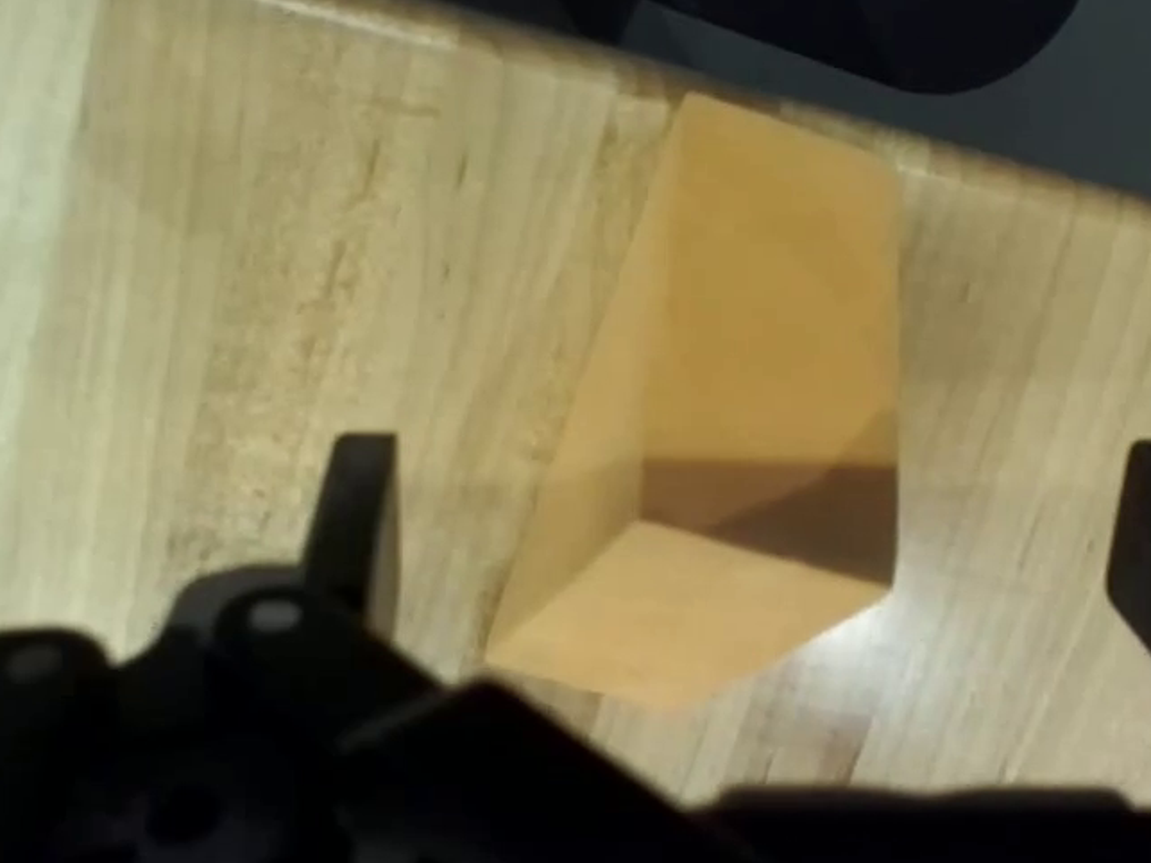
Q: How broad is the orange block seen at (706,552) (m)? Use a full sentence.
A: The breadth of the orange block seen at (706,552) is about 0.051 m.
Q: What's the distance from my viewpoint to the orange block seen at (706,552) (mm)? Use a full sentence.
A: The orange block seen at (706,552) has a depth from the camera of 171 mm.
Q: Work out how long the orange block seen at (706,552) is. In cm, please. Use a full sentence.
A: Based on the photo, the length of the orange block seen at (706,552) is estimated at 9.7 cm.
